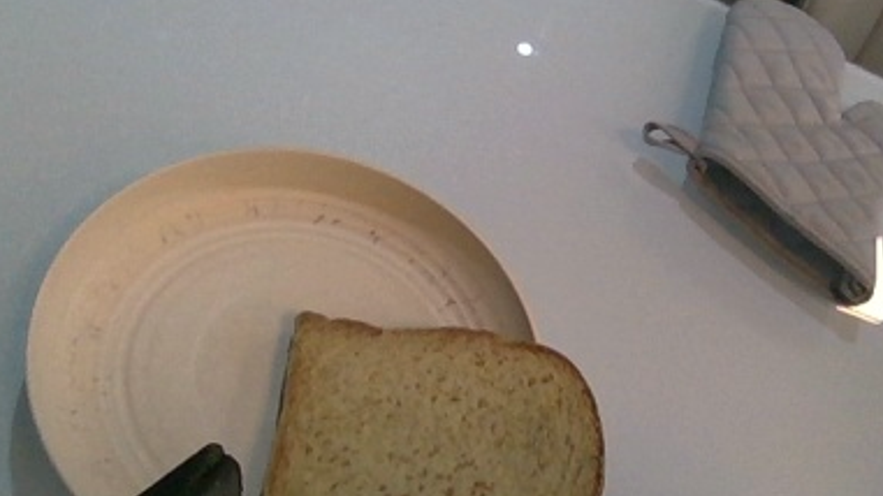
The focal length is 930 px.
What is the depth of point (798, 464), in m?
0.50
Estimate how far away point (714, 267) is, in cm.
56.8
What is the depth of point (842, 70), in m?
0.72
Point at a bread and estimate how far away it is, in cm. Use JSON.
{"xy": [429, 446], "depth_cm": 37.7}
